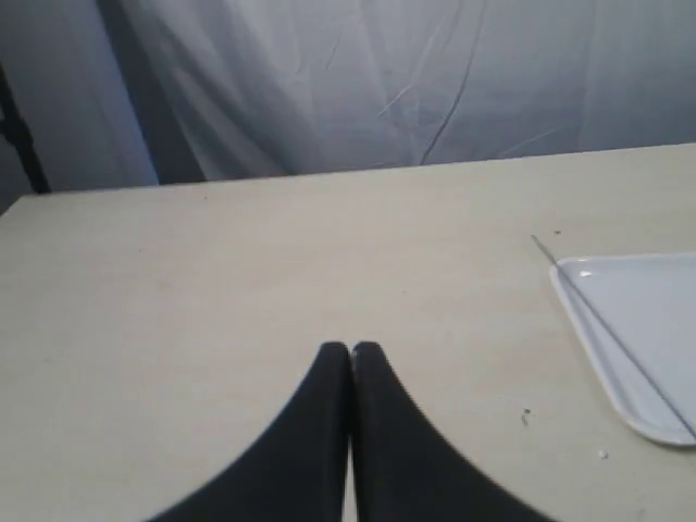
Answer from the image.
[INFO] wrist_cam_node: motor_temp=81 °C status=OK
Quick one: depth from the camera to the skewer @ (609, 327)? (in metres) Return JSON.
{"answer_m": 0.416}

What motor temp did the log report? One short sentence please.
The log reported a motor temperature of 81 °C.

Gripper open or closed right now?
Looks closed

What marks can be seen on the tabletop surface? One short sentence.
The pale tabletop has a few small dark spots on it.

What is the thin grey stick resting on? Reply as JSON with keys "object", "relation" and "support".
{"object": "thin grey stick", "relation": "on", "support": "white tray"}

